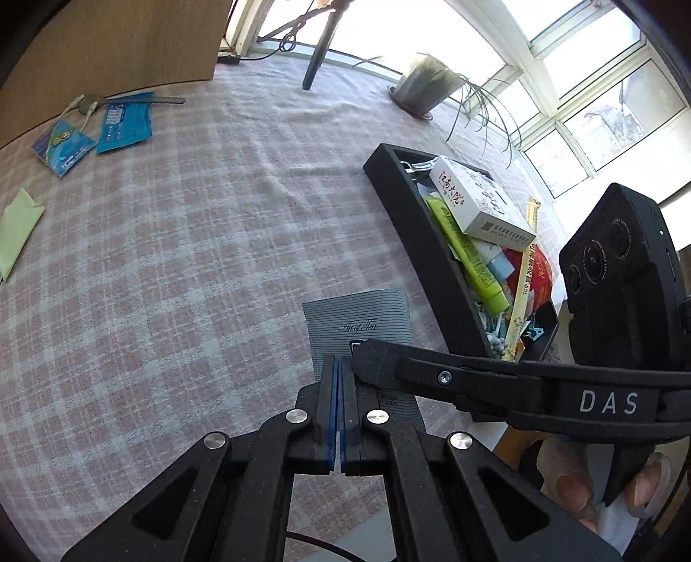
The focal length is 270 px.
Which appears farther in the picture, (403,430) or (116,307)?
(116,307)

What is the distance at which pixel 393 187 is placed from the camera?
0.945ft

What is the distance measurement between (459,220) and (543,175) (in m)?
1.58

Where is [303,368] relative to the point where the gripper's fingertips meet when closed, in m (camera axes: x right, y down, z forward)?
(-0.029, 0.023, 0.067)

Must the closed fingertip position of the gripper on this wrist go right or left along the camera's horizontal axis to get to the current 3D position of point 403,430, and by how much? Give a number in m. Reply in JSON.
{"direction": "right", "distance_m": 0.018}

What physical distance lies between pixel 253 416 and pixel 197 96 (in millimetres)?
375

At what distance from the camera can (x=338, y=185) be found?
28.6cm

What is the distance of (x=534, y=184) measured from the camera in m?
1.01

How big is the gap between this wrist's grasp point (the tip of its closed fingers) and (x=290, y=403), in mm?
80

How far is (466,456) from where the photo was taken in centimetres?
5.5

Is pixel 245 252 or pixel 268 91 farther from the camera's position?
pixel 268 91

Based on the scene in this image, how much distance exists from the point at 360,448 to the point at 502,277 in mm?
284

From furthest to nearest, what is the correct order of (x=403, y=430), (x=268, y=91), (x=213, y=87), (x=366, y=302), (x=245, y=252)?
1. (x=268, y=91)
2. (x=213, y=87)
3. (x=245, y=252)
4. (x=366, y=302)
5. (x=403, y=430)

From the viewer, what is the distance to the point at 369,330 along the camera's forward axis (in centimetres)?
12.4

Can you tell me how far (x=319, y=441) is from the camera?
7.0cm

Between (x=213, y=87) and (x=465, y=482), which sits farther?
(x=213, y=87)

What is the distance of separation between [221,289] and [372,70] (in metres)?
0.66

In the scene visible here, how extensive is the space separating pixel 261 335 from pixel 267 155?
7.58 inches

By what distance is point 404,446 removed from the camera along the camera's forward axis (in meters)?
0.06

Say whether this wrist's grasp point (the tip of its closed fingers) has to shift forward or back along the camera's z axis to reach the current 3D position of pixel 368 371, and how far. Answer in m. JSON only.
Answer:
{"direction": "back", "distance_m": 0.027}

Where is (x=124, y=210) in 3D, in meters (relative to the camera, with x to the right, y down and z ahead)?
(-0.186, -0.071, 0.163)

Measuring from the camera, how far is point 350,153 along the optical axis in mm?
321

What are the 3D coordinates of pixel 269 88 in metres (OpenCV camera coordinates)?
(-0.108, -0.308, 0.302)

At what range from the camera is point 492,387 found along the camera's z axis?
7.0 cm

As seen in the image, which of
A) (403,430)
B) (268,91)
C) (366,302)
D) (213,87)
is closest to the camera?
(403,430)

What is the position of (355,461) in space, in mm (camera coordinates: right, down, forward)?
(4, 46, 63)

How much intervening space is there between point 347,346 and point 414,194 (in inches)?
8.15
